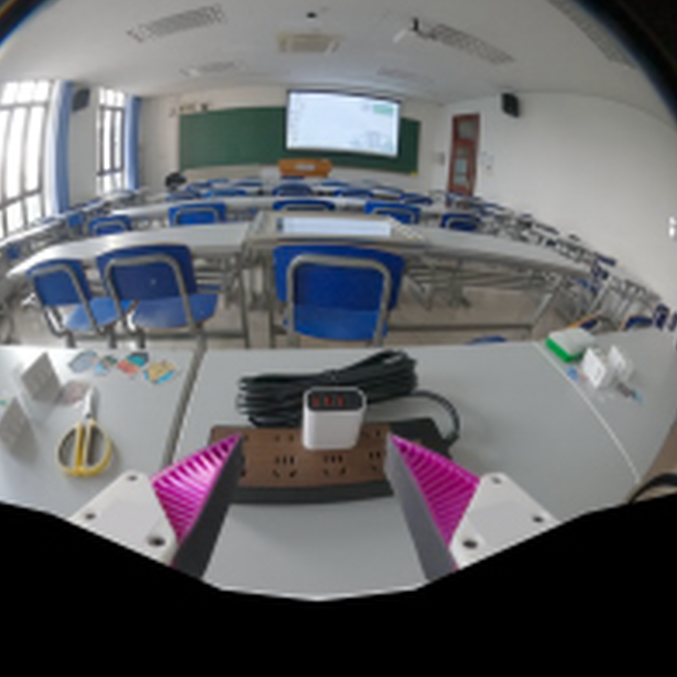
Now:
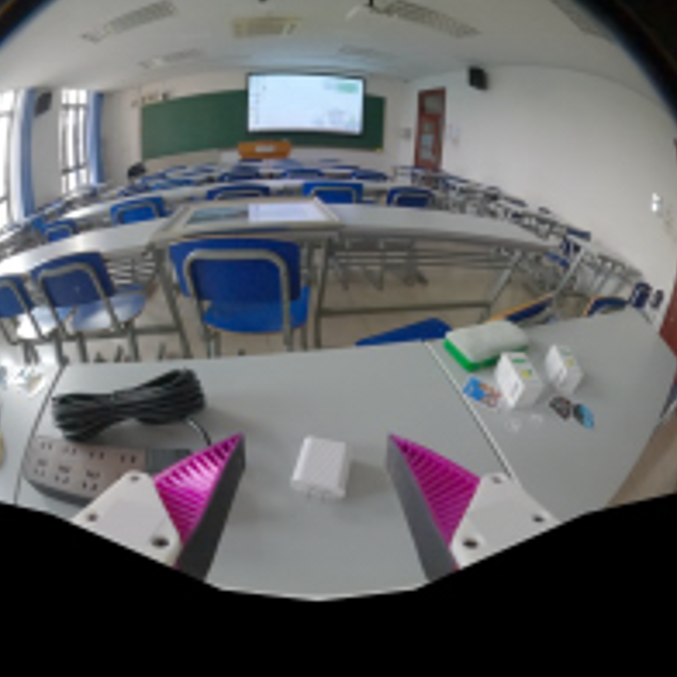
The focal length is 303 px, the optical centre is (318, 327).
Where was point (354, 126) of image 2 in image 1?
[390, 148]
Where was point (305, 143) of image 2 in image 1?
[342, 163]
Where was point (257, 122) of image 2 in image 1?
[295, 140]
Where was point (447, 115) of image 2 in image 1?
[481, 142]
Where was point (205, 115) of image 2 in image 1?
[244, 129]
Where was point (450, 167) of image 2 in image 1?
[485, 194]
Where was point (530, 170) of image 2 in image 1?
[560, 198]
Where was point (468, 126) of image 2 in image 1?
[501, 152]
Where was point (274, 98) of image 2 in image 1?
[313, 117]
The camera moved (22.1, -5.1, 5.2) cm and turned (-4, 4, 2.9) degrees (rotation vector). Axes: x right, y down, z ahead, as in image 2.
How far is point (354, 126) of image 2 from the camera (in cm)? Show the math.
Match in image 1: (390, 148)
Lens distortion: too large to triangulate
Depth by eye ≈ 570.9 cm
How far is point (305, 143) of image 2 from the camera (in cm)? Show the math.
Match in image 1: (342, 163)
Lens distortion: too large to triangulate
Depth by eye ≈ 575.4 cm
